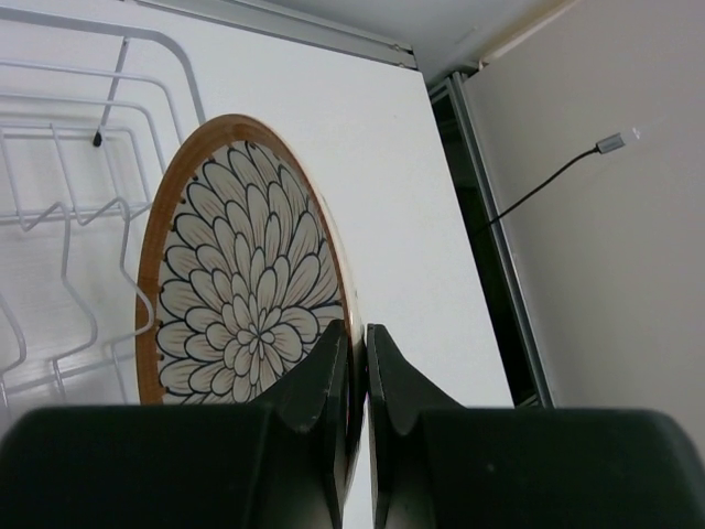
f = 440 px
Query: Would it be wrong to say the part of the petal-patterned plate at column 246, row 278 is in the left half of the picture? Format: JSON
Result: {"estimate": "no"}
Query: Pushing it toward the image centre, which direction does the rack at column 108, row 137 go: right or left? Format: JSON
Result: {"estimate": "right"}
